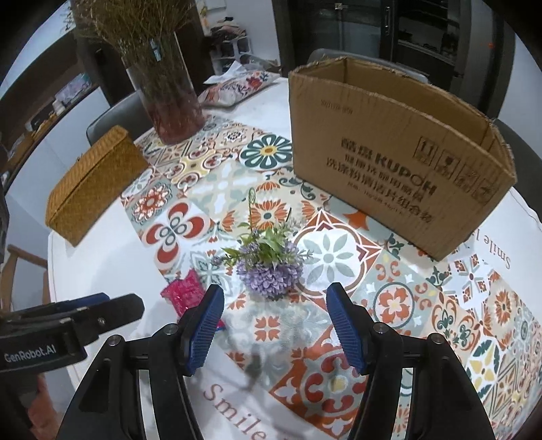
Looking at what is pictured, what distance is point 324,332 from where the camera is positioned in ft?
0.605

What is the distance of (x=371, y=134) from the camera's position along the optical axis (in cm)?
15.5

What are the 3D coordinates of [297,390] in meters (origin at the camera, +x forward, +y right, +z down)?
(0.157, 0.022, 0.150)

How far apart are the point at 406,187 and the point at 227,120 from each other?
1.306 ft

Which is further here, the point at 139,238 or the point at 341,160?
the point at 139,238

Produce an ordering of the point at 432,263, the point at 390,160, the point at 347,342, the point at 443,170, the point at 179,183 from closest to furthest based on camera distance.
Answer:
1. the point at 347,342
2. the point at 443,170
3. the point at 390,160
4. the point at 432,263
5. the point at 179,183

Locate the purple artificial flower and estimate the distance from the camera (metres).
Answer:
[269,271], 0.176 metres

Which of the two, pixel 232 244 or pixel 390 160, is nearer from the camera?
pixel 390 160

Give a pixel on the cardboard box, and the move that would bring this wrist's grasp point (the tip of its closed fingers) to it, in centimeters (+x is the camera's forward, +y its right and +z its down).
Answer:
[390, 162], offset (3.3, 10.5, -10.1)

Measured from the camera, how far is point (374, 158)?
0.566 feet

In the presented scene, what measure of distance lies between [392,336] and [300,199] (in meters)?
0.221

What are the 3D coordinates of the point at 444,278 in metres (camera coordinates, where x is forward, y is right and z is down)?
(0.187, 0.206, 0.055)

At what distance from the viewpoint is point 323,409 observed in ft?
0.468

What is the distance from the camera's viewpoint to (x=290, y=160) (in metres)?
0.311

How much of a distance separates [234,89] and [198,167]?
0.854 ft

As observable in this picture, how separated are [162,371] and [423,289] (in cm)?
24.8

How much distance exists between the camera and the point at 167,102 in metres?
0.319

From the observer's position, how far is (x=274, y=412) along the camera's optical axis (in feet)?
0.481

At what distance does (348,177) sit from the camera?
0.217 meters
